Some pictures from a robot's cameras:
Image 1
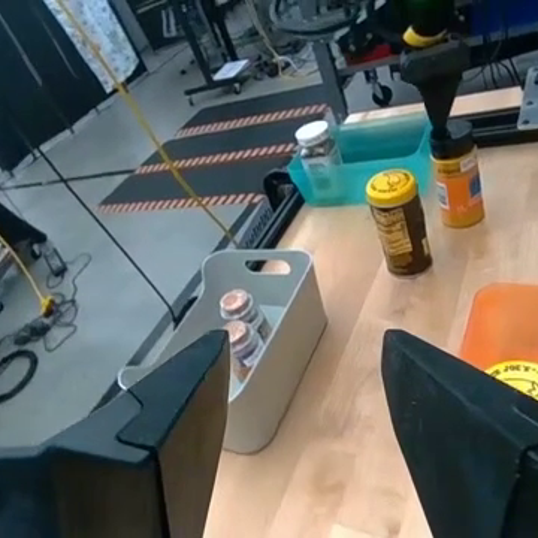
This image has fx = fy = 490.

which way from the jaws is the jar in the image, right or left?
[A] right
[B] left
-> A
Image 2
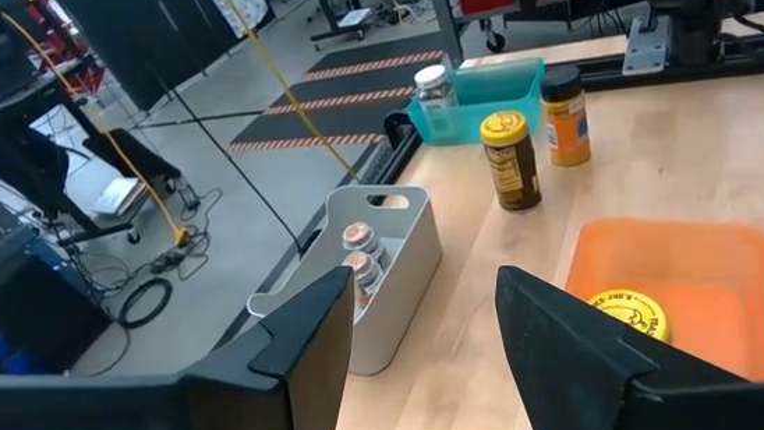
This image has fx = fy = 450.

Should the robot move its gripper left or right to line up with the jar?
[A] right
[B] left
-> A
